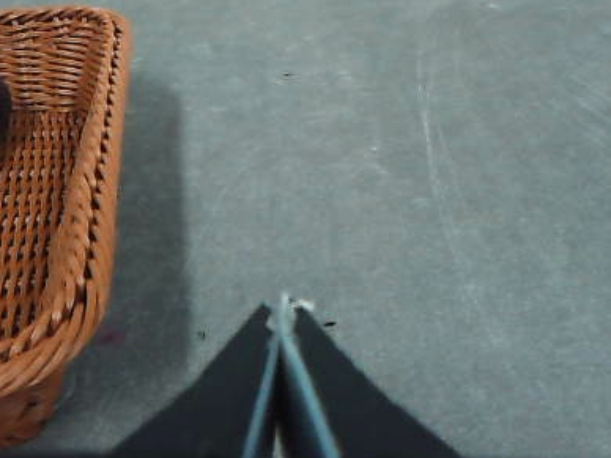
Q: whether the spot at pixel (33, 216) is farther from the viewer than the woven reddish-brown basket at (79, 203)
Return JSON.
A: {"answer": true}
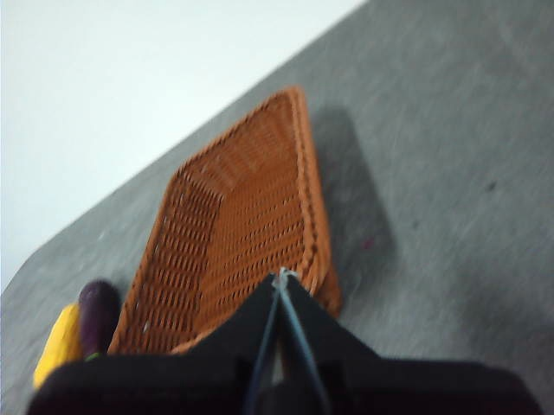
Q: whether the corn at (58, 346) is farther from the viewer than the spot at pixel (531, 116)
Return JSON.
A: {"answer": true}
